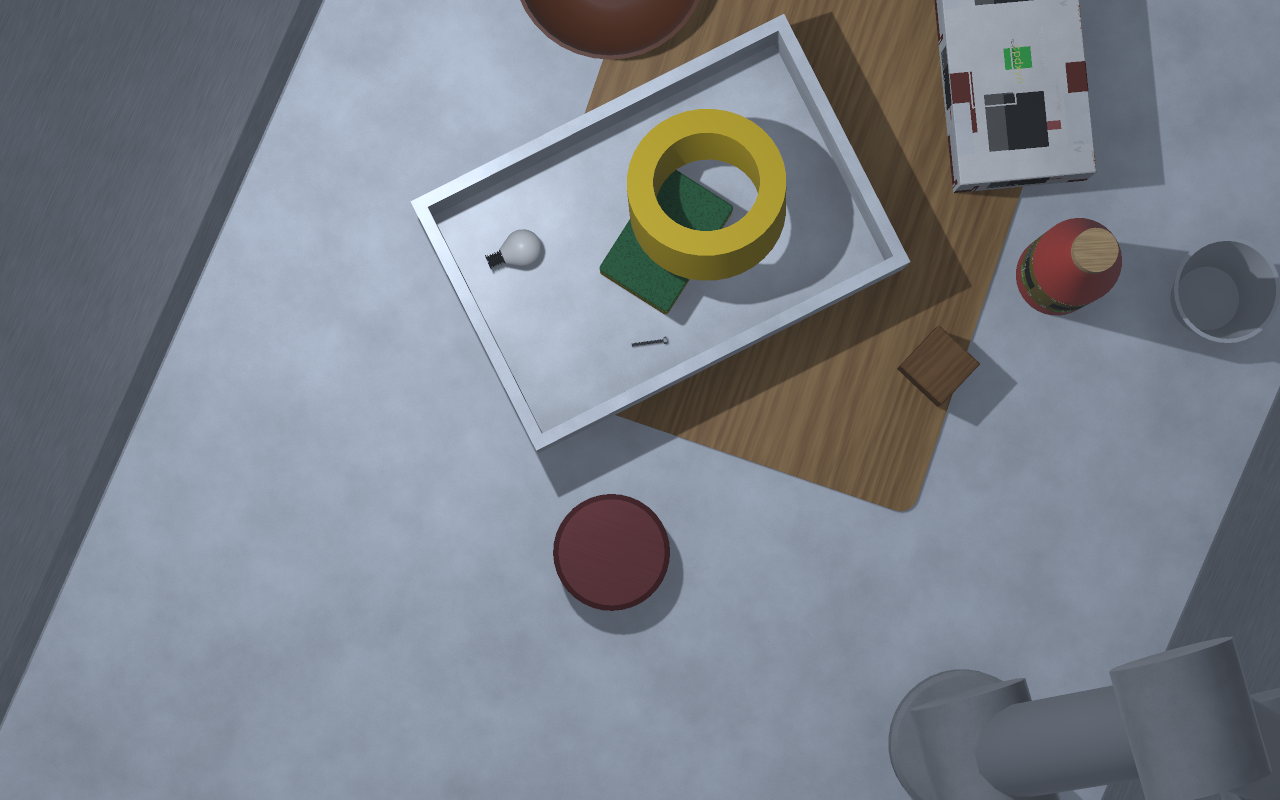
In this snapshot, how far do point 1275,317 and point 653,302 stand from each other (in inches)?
18.15

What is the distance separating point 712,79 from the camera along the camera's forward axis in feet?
8.84

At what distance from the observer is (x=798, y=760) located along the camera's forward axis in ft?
8.79

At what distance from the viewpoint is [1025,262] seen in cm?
263.0

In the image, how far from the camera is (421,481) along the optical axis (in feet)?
8.82

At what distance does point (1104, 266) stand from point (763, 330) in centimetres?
27.4

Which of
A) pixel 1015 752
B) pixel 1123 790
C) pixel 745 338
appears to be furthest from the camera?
pixel 1123 790

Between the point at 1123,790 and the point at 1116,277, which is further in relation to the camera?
the point at 1123,790

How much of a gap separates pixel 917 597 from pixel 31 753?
0.66m

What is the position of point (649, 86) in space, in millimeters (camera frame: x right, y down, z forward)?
(7, -225, 2622)

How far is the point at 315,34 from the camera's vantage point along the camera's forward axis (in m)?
2.70

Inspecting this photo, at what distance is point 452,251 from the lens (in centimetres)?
268.9

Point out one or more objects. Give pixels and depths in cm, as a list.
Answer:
- bulb [517, 250]: 266.2 cm
- cube [938, 366]: 264.8 cm

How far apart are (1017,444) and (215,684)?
615 mm

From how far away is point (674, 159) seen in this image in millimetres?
2633

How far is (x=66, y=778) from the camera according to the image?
2.68m

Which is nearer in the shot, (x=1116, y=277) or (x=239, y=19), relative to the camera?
(x=1116, y=277)

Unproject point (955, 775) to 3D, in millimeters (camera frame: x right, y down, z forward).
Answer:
(213, 254, 2468)
